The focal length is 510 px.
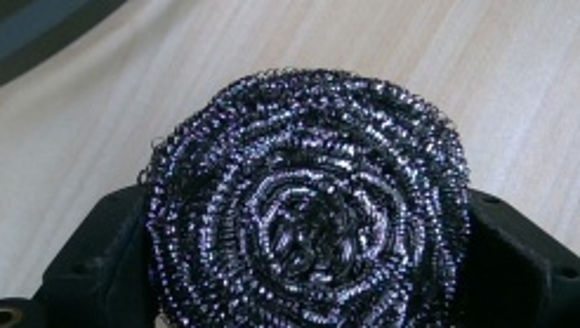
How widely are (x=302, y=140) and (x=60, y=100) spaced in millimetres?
116

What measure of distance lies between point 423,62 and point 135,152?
0.324ft

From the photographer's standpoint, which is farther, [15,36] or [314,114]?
[15,36]

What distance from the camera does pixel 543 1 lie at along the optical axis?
0.606ft

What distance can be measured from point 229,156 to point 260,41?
105 mm

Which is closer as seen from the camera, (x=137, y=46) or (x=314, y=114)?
(x=314, y=114)

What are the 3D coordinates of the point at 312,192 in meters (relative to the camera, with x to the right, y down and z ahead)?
(0.003, 0.004, 0.072)

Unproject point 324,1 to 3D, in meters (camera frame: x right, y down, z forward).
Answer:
(0.011, -0.055, 0.176)

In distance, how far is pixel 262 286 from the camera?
0.231ft

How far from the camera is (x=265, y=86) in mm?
75

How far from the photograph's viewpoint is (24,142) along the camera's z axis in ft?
0.510

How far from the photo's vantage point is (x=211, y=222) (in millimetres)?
73

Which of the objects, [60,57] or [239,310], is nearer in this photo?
[239,310]

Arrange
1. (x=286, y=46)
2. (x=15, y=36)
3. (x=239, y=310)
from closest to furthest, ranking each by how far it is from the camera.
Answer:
(x=239, y=310)
(x=15, y=36)
(x=286, y=46)

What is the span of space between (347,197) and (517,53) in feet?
0.437

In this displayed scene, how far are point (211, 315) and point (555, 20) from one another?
16.7 centimetres

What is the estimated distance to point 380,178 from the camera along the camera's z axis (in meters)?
0.073

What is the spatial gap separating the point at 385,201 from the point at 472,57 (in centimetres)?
12.1

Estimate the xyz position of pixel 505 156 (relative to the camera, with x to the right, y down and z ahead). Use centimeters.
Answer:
(6.9, -0.2, 17.0)

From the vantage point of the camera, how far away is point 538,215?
0.166 meters

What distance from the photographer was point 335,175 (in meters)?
0.072

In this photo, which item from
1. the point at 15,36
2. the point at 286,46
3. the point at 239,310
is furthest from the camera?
the point at 286,46

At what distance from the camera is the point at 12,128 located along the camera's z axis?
0.512 feet
